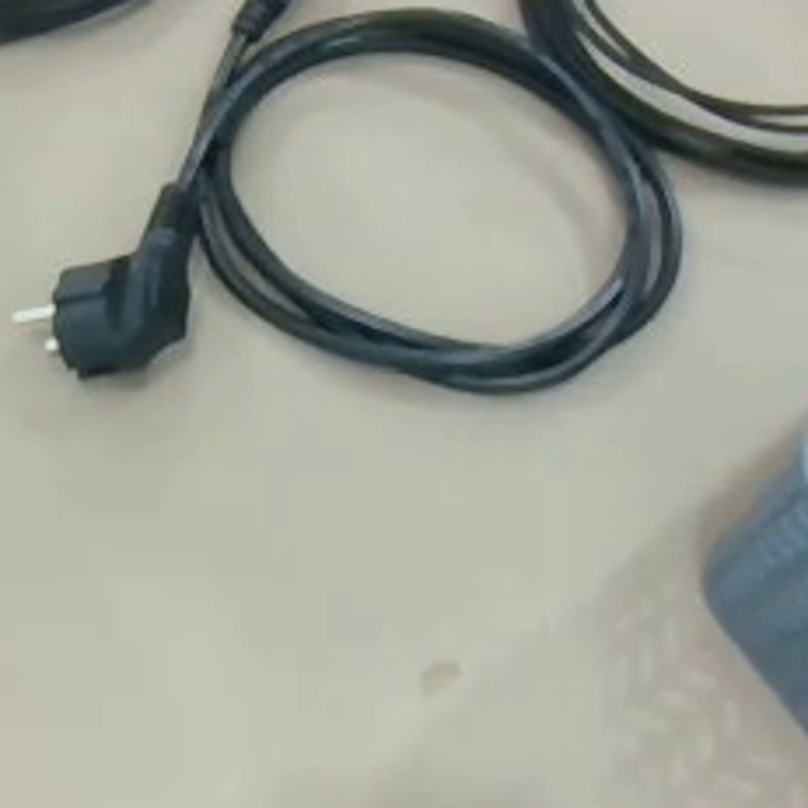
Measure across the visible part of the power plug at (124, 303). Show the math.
Physical size ≈ 5.3 cm
Edges: (56, 358), (191, 251)
Size in the image = √((191 - 56)² + (358 - 251)²) = 172 px
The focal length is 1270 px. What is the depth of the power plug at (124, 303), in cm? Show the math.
Distance from the camera = focal length × physical size / size in the image = 1270 × 5.3 / 172 = 39.1 cm
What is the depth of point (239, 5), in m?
0.44
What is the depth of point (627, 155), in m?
0.41
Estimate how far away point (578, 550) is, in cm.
39.1
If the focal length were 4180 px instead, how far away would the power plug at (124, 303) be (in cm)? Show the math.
Distance from the camera = focal length × physical size / size in the image = 4180 × 5.3 / 172 = 128.8 cm
